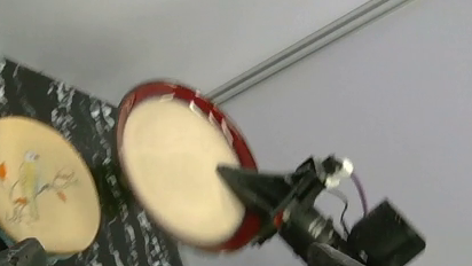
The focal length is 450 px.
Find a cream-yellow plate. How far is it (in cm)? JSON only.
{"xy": [40, 195], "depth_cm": 60.3}
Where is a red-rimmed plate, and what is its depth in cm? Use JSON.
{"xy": [152, 90], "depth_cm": 46.6}
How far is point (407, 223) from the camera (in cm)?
47.1
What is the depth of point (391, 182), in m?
0.812
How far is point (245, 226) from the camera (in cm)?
49.1
